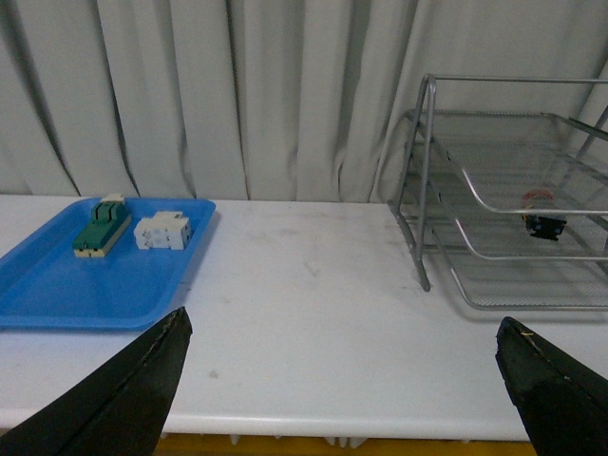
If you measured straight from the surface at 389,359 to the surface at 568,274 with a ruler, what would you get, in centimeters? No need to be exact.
It comes to 34 centimeters.
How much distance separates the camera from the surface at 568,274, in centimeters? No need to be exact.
I'd estimate 56 centimeters.
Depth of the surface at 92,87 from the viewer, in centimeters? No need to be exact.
Roughly 63 centimeters from the viewpoint.
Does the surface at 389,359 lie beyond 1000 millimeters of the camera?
no
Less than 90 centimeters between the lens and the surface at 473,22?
yes
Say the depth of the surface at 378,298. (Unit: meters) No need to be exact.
Around 0.51 meters.
